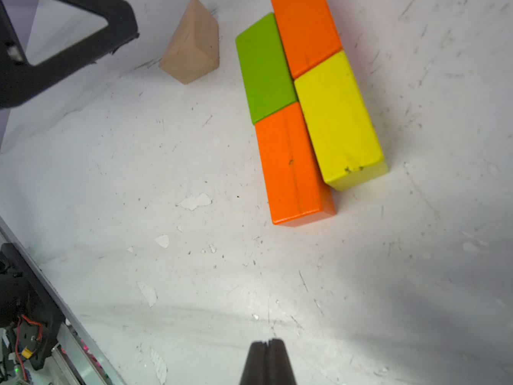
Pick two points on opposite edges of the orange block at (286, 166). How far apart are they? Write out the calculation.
Physical size ≈ 3.0 cm
Edge pixels: (263, 172), (315, 159)
Size in the image = √((315 - 263)² + (172 - 159)²) = 54 px
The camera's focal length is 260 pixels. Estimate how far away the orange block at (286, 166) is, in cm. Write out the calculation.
Depth = focal length · physical size / size in the image = 260 · 3.0 / 54 = 14.4 cm
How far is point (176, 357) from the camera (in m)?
0.21
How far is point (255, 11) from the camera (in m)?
0.20
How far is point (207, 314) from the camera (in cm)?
19.6
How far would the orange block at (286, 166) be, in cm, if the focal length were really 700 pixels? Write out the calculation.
Depth = focal length · physical size / size in the image = 700 · 3.0 / 54 = 38.9 cm
